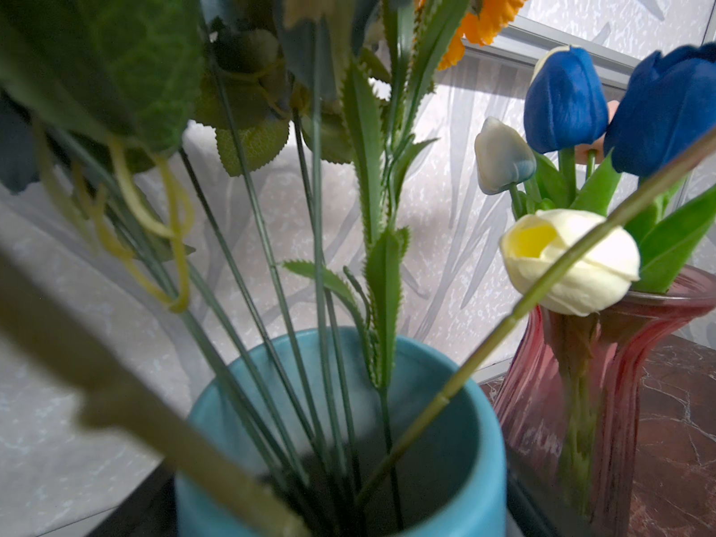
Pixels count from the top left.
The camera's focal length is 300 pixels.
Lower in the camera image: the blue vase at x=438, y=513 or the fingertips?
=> the blue vase at x=438, y=513
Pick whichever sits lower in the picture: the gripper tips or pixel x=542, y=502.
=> pixel x=542, y=502
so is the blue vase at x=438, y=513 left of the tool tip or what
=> no
